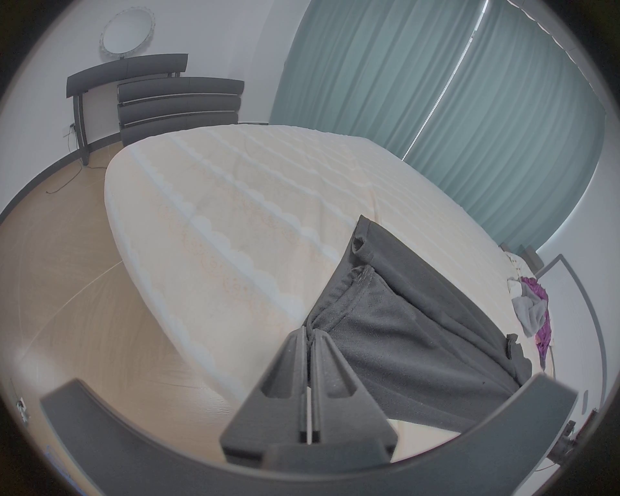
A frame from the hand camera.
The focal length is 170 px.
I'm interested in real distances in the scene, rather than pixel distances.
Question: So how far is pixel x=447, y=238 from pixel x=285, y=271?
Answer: about 0.436 m

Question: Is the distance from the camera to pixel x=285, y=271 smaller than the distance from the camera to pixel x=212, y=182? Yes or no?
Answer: yes

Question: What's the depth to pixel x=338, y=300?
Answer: about 0.133 m

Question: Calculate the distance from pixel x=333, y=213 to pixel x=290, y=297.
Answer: about 0.141 m

